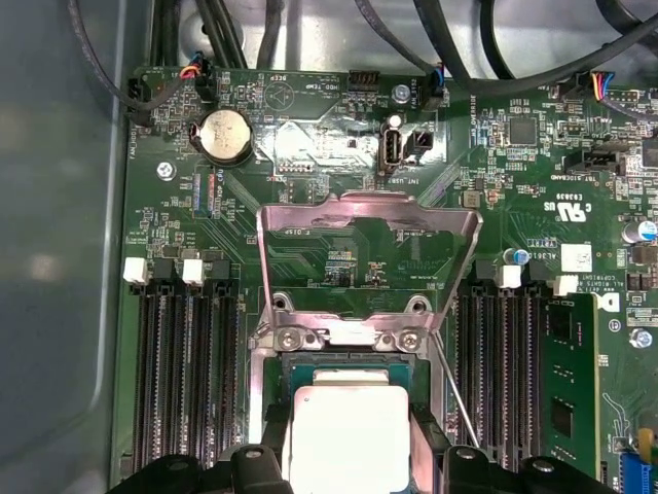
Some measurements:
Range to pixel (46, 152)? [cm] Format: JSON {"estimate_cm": 11.9}
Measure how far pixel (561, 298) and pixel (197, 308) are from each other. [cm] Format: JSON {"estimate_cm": 13.7}
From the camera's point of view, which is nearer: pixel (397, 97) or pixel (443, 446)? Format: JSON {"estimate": "pixel (443, 446)"}
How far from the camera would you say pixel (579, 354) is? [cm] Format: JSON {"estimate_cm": 13.9}
